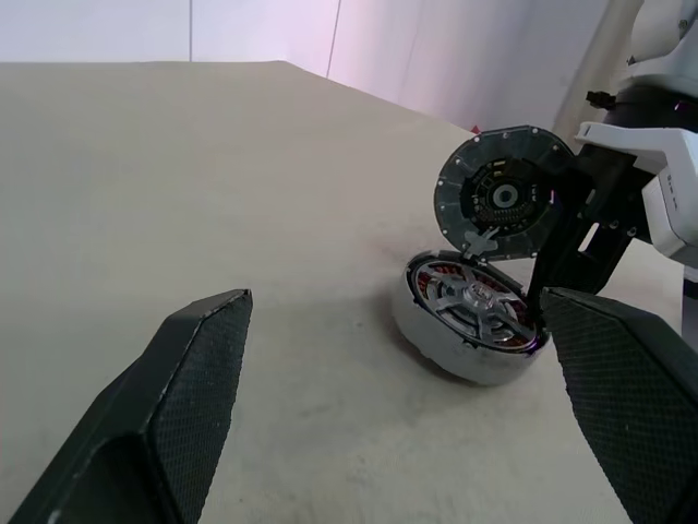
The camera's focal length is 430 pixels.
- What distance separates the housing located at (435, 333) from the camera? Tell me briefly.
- The depth of the housing located at (435, 333) is 9.5 in.
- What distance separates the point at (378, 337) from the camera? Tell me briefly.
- The depth of the point at (378, 337) is 10.8 in.
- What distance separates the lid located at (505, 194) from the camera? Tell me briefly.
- The depth of the lid located at (505, 194) is 9.6 in.
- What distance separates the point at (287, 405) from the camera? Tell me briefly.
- The depth of the point at (287, 405) is 8.7 in.
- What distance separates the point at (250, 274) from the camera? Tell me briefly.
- The depth of the point at (250, 274) is 11.9 in.
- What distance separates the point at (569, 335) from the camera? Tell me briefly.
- The depth of the point at (569, 335) is 3.6 in.
